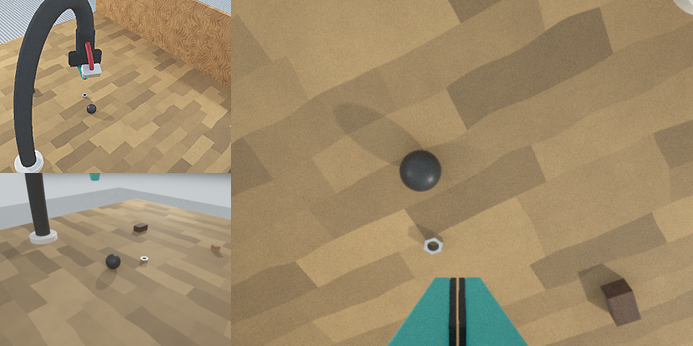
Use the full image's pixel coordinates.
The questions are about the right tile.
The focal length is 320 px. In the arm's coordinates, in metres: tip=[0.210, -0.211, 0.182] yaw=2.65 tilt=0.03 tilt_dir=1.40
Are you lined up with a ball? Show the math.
Ball: at (420, 171)
Spot straight below the gripper: (456, 133)
Error right in the picture ≈ -0.032 m
Error up in the picture ≈ -0.024 m
Picture right, in the arm's axes = (cos(yaw), sin(yaw)) = (cos(2.65), sin(2.65)) = (-0.882, 0.472)
Picture up, in the arm's axes = (-sin(yaw), cos(yaw)) = (-0.472, -0.882)
Move = error right × picture right + error up × picture up = -0.032 × (-0.882, 0.472) + (-0.024) × (-0.472, -0.882) = (0.040, 0.006) m
Target = tip + move = (0.210, -0.211) + (0.040, 0.006) = (0.250, -0.205) m
Distance to move = √(0.040² + 0.006²) = 0.040 m
Lined up (within 0.02 m)? 0.040 ≥ 0.02, so no
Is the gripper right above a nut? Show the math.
Nut: at (431, 247)
Spot straight below the gripper: (456, 133)
Error right in the picture ≈ -0.029 m
Error up in the picture ≈ -0.131 m
Picture right, in the arm's axes = (cos(yaw), sin(yaw)) = (cos(2.65), sin(2.65)) = (-0.882, 0.472)
Picture up, in the arm's axes = (-sin(yaw), cos(yaw)) = (-0.472, -0.882)
Move = error right × picture right + error up × picture up = -0.029 × (-0.882, 0.472) + (-0.131) × (-0.472, -0.882) = (0.087, 0.102) m
Target = tip + move = (0.210, -0.211) + (0.087, 0.102) = (0.297, -0.109) m
Distance to move = √(0.087² + 0.102²) = 0.134 m
Lined up (within 0.02 m)? 0.134 ≥ 0.02, so no
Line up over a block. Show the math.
Block: at (620, 302)
Spot straight below the gripper: (456, 133)
Error right in the picture ≈ 0.191 m
Error up in the picture ≈ -0.198 m
Picture right, in the arm's axes = (cos(yaw), sin(yaw)) = (cos(2.65), sin(2.65)) = (-0.882, 0.472)
Picture up, in the arm's axes = (-sin(yaw), cos(yaw)) = (-0.472, -0.882)
Move = error right × picture right + error up × picture up = 0.191 × (-0.882, 0.472) + (-0.198) × (-0.472, -0.882) = (-0.075, 0.265) m
Target = tip + move = (0.210, -0.211) + (-0.075, 0.265) = (0.135, 0.054) m
Distance to move = √((-0.075)² + 0.265²) = 0.275 m
Lined up already (within 0.02 m)? 0.275 ≥ 0.02, so no
